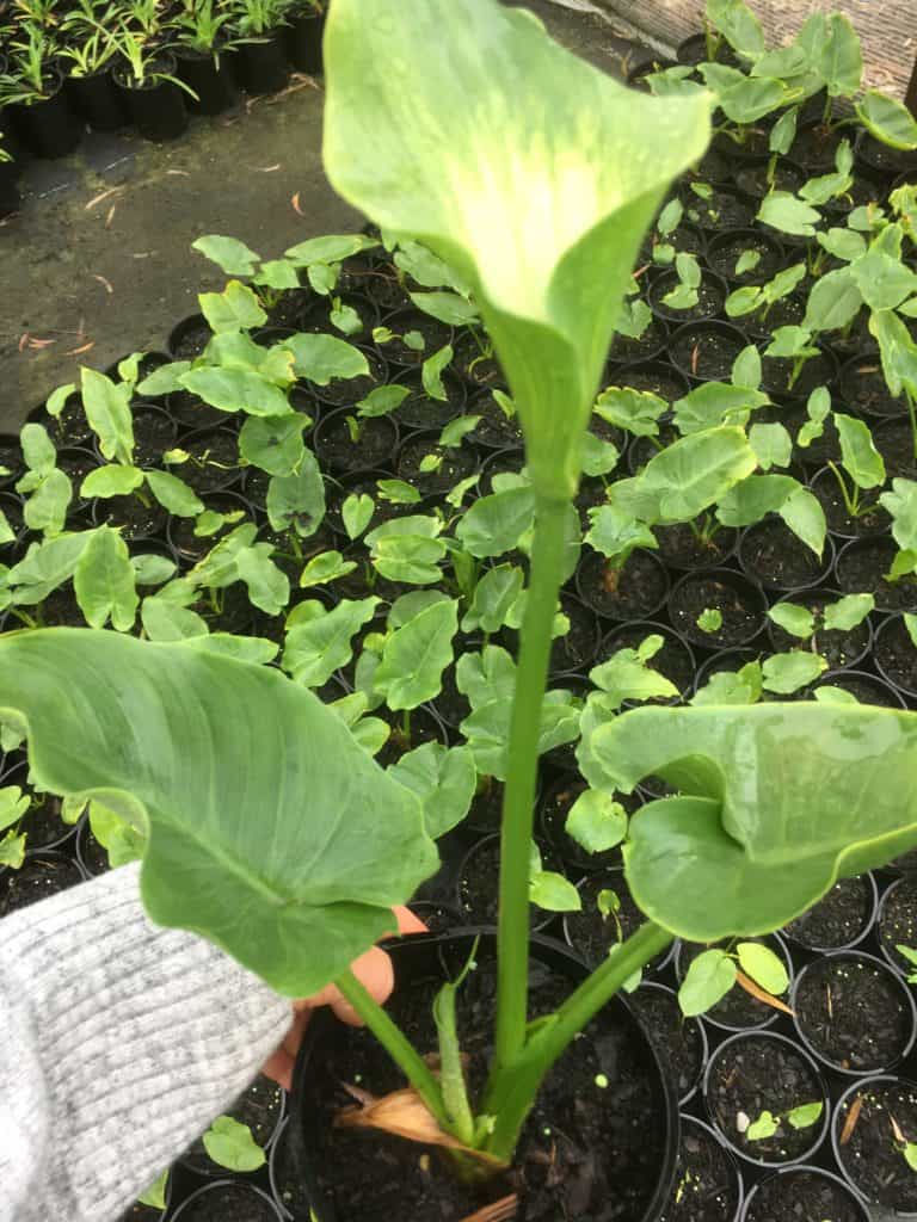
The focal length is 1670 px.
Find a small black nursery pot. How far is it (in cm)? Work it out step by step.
Location: (764, 1092)
Edges: (730, 1038), (805, 1161)
Size in pixels = sqrt((805 - 730)**2 + (1161 - 1038)**2) = 144 px
True size ~ 7.4 cm
Depth = focal length * true size / size in pixels = 1670 * 7.4 / 144 = 85.8 cm
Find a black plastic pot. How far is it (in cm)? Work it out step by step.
Location: (804, 1091)
Edges: (749, 1031), (788, 1165)
Size in pixels = sqrt((788 - 749)**2 + (1165 - 1031)**2) = 140 px
True size ~ 7.2 cm
Depth = focal length * true size / size in pixels = 1670 * 7.2 / 140 = 85.9 cm
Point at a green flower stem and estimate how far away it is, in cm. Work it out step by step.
Location: (527, 779)
Edges: (498, 1073), (547, 501)
Size in pixels = sqrt((547 - 498)**2 + (1073 - 501)**2) = 574 px
True size ~ 21.0 cm
Depth = focal length * true size / size in pixels = 1670 * 21.0 / 574 = 61.1 cm
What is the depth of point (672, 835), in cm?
63.2
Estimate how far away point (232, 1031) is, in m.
0.72
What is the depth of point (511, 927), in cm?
65.1
